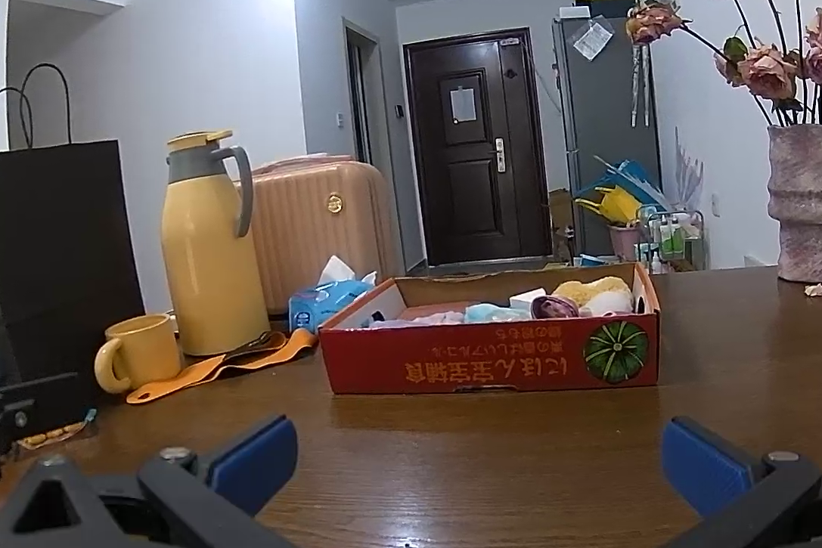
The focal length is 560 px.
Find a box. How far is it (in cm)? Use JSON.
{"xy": [608, 351], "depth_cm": 48.6}
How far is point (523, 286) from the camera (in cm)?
71.3
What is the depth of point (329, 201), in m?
0.824
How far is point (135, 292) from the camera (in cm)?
68.5
